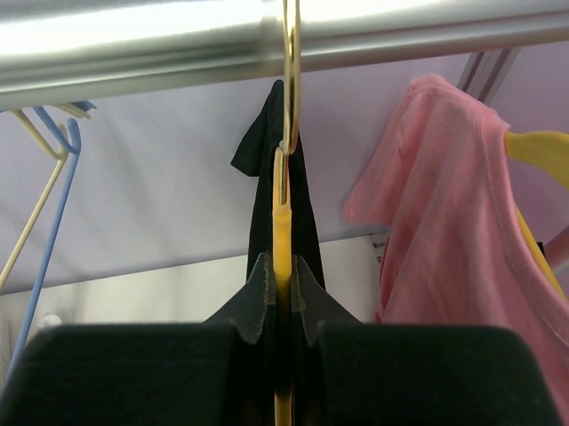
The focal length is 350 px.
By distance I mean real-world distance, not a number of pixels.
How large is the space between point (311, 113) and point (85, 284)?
0.499 metres

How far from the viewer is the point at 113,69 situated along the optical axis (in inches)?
2.53

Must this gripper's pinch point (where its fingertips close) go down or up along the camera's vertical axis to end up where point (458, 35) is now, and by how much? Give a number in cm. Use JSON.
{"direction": "up", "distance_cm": 5.8}

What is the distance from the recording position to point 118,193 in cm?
44.3

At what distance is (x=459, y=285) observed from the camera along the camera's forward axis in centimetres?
26.7

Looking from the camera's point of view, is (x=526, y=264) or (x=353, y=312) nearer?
(x=526, y=264)

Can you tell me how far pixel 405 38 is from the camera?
0.072m

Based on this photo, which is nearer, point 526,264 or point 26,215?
point 526,264

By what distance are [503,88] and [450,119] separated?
0.157 meters

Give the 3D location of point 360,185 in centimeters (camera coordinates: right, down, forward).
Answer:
(10.1, -4.3, 48.5)

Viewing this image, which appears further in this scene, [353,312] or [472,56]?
[353,312]

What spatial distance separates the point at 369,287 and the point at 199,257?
30.0cm

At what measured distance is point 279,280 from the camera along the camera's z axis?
0.111 meters

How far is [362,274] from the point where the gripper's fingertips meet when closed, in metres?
0.479

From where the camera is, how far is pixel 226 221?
53.9 centimetres

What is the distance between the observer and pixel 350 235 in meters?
0.640

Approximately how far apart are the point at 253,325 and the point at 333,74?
1.069 feet

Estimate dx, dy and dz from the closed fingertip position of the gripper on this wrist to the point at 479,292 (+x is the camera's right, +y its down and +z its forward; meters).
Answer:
(0.132, 0.032, 0.086)

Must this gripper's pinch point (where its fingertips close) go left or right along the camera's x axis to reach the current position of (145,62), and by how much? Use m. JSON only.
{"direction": "left", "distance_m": 0.025}

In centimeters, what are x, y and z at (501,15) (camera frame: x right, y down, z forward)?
(4.4, -4.2, 7.2)

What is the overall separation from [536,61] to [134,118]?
39.2 centimetres

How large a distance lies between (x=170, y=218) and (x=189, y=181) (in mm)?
89

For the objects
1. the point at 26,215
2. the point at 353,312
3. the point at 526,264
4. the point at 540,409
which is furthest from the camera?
the point at 353,312

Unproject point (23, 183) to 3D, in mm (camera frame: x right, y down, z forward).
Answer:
(-307, -39, 399)

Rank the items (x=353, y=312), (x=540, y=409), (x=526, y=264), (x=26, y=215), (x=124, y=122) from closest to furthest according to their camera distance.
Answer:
(x=540, y=409) < (x=526, y=264) < (x=124, y=122) < (x=26, y=215) < (x=353, y=312)

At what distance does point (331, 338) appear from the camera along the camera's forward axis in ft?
0.110

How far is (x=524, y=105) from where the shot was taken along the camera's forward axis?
34.9 centimetres
